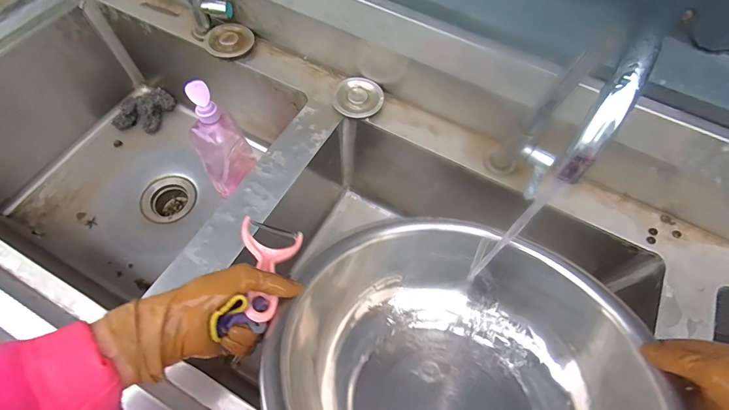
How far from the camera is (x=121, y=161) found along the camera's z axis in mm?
839

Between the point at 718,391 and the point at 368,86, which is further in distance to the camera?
the point at 368,86

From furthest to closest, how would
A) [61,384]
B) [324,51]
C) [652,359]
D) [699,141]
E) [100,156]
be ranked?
1. [100,156]
2. [324,51]
3. [699,141]
4. [652,359]
5. [61,384]

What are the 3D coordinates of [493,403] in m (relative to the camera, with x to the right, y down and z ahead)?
(0.142, 0.219, 0.417)

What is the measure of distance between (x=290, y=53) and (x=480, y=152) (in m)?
0.37

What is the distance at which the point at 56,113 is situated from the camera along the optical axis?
76.6cm

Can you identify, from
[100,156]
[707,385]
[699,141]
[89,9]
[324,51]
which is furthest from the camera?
[100,156]

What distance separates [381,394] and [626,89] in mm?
371

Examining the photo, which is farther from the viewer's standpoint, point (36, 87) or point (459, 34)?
point (36, 87)

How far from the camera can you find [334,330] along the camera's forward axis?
1.311 feet

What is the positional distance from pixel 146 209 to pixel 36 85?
0.30 metres

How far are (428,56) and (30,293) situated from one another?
2.002ft

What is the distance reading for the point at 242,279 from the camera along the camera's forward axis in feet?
1.09

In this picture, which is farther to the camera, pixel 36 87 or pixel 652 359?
pixel 36 87

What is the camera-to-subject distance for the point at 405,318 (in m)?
0.48

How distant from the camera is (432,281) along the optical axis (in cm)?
50.5

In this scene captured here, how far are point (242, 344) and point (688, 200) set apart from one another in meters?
0.60

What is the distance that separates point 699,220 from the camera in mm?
535

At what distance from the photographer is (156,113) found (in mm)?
869

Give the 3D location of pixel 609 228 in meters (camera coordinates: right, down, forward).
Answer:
(0.350, 0.034, 0.541)

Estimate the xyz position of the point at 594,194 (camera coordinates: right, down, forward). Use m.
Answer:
(0.342, -0.015, 0.563)

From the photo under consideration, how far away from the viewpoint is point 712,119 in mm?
452

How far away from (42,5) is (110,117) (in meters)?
0.23
